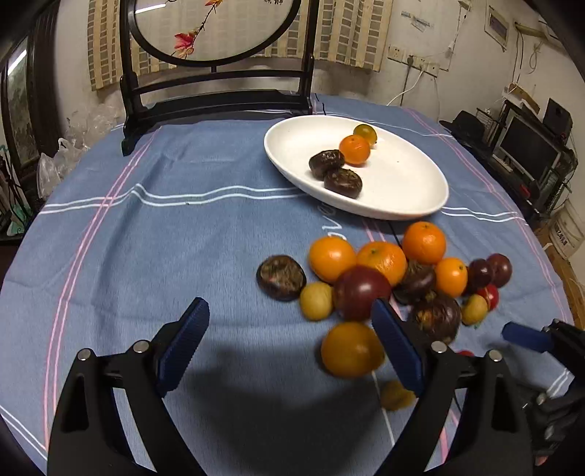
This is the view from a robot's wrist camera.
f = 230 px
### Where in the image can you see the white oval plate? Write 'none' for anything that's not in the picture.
[421, 190]

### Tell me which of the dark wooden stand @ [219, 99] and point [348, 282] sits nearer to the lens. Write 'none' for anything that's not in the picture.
point [348, 282]

